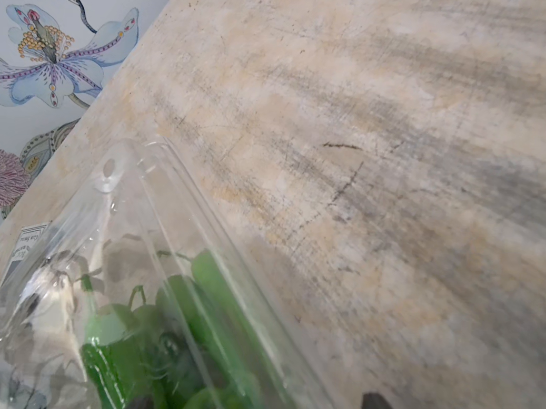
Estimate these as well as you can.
**Which one is closer up, the surface at [274, 112] or the surface at [544, 185]? Format: JSON**
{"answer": "surface at [544, 185]"}

**Which one is closer up, the surface at [138, 63] or the surface at [543, 77]? Format: JSON**
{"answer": "surface at [543, 77]"}

**Which one is closer up, the surface at [275, 293] or the surface at [514, 351]? Format: JSON**
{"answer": "surface at [514, 351]"}

**the camera and the surface at [293, 313] less than 0.081 metres apart? Format: JSON**
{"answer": false}

